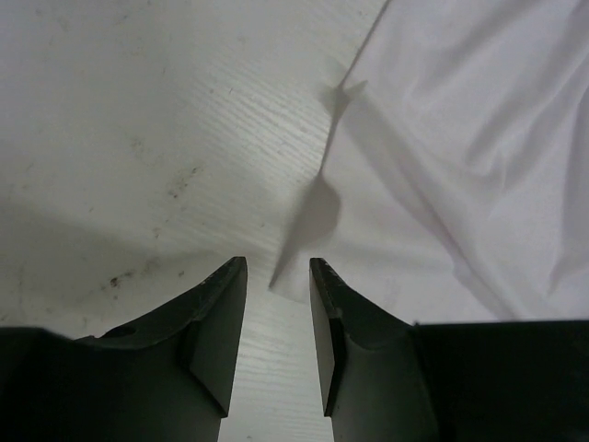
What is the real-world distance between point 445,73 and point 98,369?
21.2cm

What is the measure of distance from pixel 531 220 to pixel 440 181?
119mm

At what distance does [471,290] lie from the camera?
23.9cm

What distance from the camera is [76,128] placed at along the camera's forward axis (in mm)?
131

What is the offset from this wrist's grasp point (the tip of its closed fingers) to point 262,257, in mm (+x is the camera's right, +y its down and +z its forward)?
(-7, -2, 23)

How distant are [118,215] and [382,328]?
0.113 meters

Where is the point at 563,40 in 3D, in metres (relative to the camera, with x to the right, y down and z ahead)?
(0.177, -0.120, 0.229)

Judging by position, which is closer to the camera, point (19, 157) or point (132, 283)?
point (19, 157)

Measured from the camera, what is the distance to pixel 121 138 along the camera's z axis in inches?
5.41

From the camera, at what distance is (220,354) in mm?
103

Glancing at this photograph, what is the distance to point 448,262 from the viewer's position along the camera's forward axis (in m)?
0.224

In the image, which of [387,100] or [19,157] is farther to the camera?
[387,100]

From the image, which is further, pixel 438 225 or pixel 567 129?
pixel 567 129

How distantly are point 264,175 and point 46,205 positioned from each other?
87mm

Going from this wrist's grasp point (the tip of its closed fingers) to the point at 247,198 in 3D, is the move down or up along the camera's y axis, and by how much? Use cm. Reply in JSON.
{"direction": "up", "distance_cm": 2.9}

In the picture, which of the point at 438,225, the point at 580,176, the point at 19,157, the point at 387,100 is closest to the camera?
the point at 19,157

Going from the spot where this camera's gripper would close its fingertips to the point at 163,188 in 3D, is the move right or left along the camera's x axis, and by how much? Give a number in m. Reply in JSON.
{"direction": "left", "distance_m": 0.046}

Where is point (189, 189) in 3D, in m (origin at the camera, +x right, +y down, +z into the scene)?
(-0.042, -0.016, 0.152)

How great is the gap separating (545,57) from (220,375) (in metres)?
0.266

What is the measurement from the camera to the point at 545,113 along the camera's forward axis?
23.6cm

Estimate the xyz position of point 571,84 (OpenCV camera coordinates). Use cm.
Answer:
(19.3, -9.6, 24.1)

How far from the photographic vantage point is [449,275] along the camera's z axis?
228 mm

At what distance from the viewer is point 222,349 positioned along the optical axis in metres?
0.106

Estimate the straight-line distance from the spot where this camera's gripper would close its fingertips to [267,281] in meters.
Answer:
0.029

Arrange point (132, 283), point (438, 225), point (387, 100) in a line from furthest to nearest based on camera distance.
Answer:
point (438, 225) → point (387, 100) → point (132, 283)

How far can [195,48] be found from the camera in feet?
0.465
